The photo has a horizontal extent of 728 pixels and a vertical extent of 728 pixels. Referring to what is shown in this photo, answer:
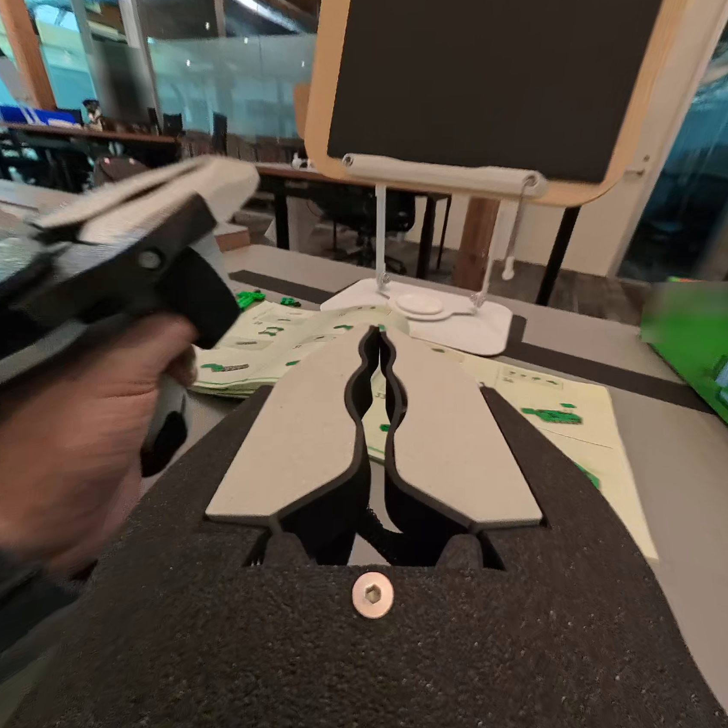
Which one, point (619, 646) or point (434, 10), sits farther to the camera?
point (434, 10)

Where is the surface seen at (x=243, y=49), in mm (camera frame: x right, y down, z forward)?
(-1332, -3580, 3905)

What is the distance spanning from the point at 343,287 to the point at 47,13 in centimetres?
754.5

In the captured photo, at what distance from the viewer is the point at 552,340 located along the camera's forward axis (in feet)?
1.327

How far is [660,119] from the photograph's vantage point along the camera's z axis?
2.558 m

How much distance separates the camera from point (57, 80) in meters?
4.554

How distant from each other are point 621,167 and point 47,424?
1.382 feet

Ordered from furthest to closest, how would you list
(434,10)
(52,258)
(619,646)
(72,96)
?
(72,96), (434,10), (52,258), (619,646)

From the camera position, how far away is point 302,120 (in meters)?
1.774

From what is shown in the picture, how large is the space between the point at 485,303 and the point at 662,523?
1.106 feet

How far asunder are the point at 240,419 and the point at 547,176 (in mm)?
356

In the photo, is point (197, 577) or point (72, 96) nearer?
point (197, 577)

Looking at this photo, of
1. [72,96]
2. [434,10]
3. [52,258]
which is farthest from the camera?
[72,96]

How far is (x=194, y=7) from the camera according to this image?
12.875 ft

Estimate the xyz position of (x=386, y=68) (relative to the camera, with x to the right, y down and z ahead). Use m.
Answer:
(0.026, -0.308, 0.352)

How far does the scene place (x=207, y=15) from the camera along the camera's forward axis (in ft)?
12.815

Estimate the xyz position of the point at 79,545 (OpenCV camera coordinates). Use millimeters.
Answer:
(-103, 66, 133)

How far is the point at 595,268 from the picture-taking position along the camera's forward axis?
10.588ft

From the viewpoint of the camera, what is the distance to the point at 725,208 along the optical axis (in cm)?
267.1

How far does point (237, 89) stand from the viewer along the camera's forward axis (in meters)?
4.164

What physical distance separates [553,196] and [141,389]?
36.1 centimetres

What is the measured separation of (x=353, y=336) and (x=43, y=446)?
0.360 ft
